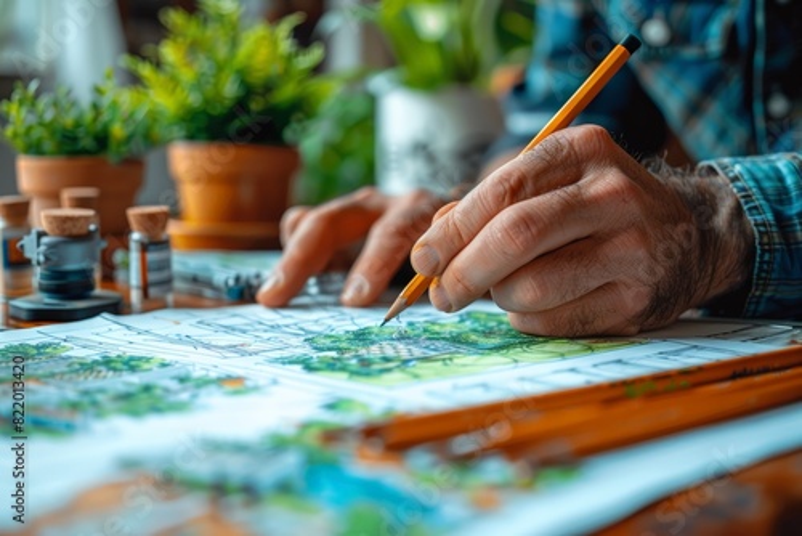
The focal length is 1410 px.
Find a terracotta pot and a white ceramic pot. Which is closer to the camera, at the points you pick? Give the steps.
Terracotta pot: pixel (231, 182), depth ≈ 126.7 cm
White ceramic pot: pixel (432, 135), depth ≈ 164.8 cm
Compare the depths: 126.7 < 164.8
Closer: terracotta pot
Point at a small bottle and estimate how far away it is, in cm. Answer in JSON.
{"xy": [149, 259], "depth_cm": 99.5}
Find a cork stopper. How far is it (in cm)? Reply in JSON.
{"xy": [68, 222], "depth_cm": 95.0}
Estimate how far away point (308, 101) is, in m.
1.321
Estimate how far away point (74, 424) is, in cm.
69.6
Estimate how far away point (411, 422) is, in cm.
68.7
